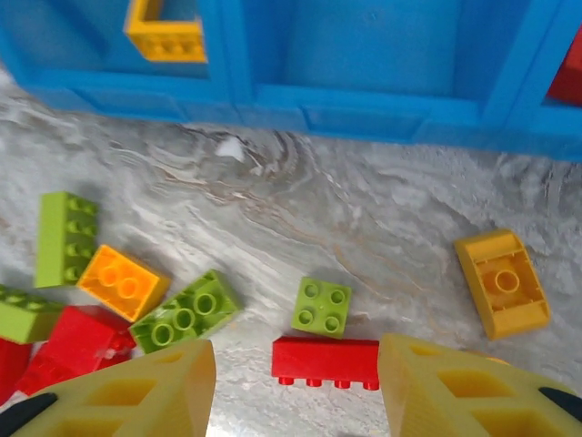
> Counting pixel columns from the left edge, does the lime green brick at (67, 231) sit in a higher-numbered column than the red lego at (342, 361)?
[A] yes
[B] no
[B] no
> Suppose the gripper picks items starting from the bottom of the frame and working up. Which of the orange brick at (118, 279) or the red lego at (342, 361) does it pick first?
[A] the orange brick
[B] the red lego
[B] the red lego
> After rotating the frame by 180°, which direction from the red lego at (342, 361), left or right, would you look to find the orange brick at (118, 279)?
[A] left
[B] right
[B] right
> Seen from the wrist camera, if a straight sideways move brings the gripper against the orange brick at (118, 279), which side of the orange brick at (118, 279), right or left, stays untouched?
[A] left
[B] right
[A] left
